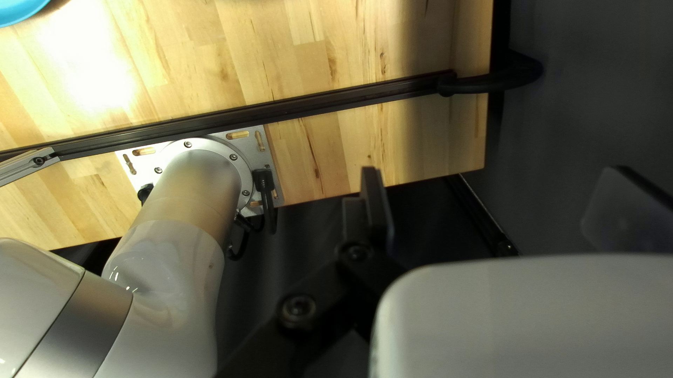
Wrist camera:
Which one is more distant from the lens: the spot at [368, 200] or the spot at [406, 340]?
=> spot at [368, 200]
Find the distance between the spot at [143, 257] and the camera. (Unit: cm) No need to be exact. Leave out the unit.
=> 32
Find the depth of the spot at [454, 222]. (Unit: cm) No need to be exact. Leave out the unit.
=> 74
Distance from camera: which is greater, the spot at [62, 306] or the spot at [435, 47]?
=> spot at [435, 47]
